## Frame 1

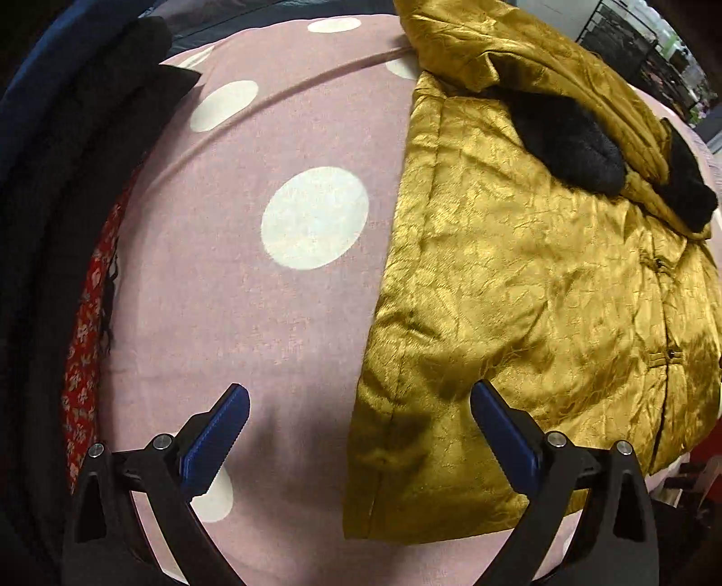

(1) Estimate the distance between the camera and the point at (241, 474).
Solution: 12.3 centimetres
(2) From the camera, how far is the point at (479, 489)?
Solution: 10.9 centimetres
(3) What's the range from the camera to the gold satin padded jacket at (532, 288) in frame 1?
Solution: 12.7 centimetres
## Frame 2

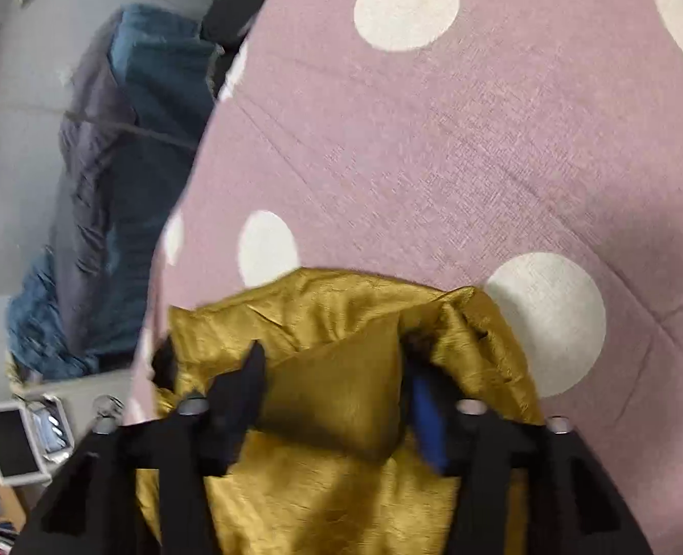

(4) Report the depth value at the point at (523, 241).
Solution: 11.7 centimetres
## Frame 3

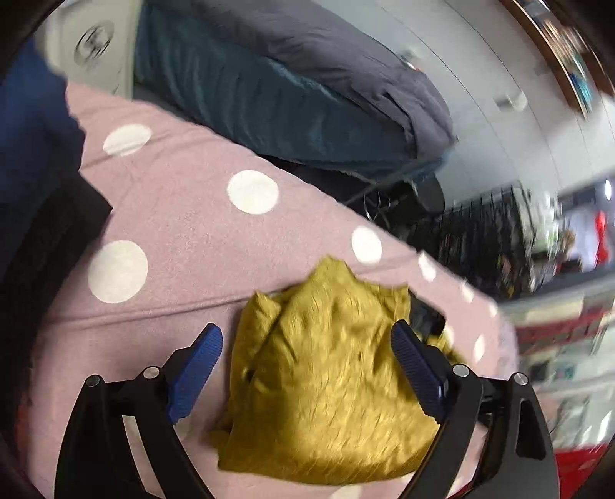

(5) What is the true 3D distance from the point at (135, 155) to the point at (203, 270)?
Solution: 16.5 centimetres
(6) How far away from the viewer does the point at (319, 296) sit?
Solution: 19.8 centimetres
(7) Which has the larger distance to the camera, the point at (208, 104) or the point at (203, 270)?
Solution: the point at (208, 104)
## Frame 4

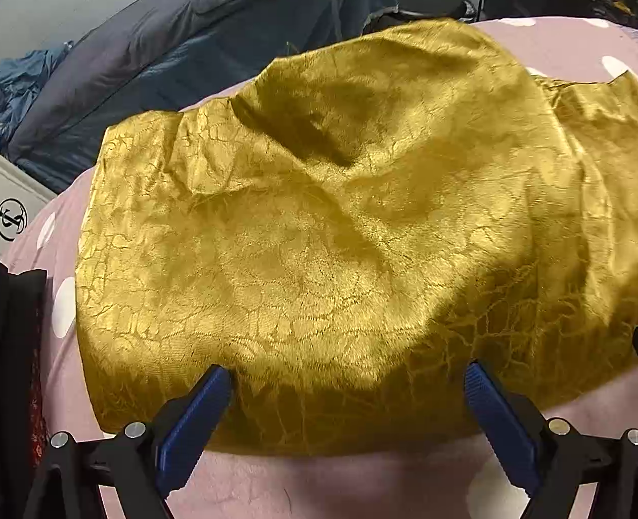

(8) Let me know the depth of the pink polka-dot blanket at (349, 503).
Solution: 15.3 centimetres
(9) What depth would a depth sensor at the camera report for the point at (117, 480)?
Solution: 4.7 centimetres
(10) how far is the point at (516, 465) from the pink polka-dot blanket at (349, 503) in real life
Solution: 14.2 centimetres
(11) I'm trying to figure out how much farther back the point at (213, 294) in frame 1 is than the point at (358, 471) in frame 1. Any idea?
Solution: 2.7 centimetres
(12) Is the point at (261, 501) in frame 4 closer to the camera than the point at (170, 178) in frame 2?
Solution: yes
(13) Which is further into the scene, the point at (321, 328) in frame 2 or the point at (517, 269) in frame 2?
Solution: the point at (321, 328) in frame 2
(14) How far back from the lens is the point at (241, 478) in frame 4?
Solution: 17.3 centimetres
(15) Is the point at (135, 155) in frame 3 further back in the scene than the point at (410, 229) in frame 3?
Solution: no
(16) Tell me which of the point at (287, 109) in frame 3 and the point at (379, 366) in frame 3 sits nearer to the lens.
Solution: the point at (379, 366) in frame 3
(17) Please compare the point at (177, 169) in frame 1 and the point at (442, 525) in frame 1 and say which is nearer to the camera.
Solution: the point at (442, 525) in frame 1
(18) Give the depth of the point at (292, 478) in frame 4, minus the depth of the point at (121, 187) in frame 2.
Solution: -45.3 centimetres
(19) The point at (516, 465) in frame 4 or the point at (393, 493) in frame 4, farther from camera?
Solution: the point at (393, 493) in frame 4
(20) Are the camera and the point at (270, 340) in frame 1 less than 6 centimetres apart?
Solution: no
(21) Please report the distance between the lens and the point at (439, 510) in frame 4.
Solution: 13.7 centimetres
